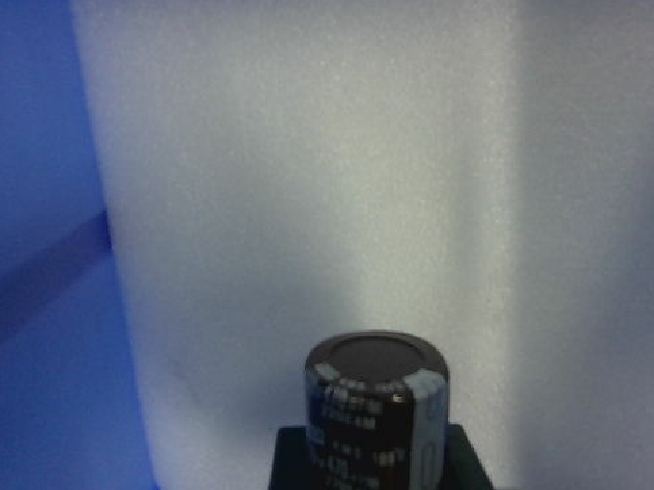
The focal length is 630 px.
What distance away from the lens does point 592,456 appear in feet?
0.702

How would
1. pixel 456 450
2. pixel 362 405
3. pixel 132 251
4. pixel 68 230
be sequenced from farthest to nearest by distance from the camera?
pixel 132 251
pixel 68 230
pixel 456 450
pixel 362 405

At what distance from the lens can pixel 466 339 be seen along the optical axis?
0.202 m

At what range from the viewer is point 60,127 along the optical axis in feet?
0.553

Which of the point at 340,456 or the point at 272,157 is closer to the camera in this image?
the point at 340,456

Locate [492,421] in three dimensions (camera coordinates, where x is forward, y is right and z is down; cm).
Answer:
(21.0, 5.5, 5.9)

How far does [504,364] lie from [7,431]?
144 mm

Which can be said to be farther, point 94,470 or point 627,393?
point 627,393

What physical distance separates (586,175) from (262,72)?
0.101 meters

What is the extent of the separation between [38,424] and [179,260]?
6.0 centimetres

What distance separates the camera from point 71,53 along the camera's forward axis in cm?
17.4

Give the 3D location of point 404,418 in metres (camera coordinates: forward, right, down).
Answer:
(0.122, 0.015, 0.034)

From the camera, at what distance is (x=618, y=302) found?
0.650ft

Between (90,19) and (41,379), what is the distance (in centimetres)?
9.9

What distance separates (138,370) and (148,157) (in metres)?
0.071

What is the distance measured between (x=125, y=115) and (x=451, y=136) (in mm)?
96

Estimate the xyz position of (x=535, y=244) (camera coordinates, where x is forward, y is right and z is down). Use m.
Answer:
(0.193, 0.064, 0.000)

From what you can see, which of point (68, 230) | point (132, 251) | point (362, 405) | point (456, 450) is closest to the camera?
point (362, 405)

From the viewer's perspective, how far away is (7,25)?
148 millimetres

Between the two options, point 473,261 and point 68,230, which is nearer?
point 68,230

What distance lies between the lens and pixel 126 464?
20.1cm

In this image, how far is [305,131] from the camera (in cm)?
18.3

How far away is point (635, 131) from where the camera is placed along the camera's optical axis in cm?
18.3
